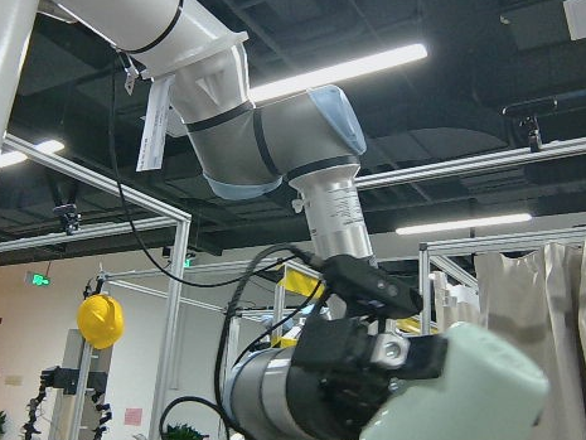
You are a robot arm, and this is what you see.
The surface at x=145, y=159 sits 0.80 meters from the camera.
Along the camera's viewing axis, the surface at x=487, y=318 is 1.94 meters out.
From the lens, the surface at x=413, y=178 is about 1.55 meters away.
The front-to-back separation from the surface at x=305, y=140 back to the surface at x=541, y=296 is 1.02 meters.
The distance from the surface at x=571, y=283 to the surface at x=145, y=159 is 1.50 meters.
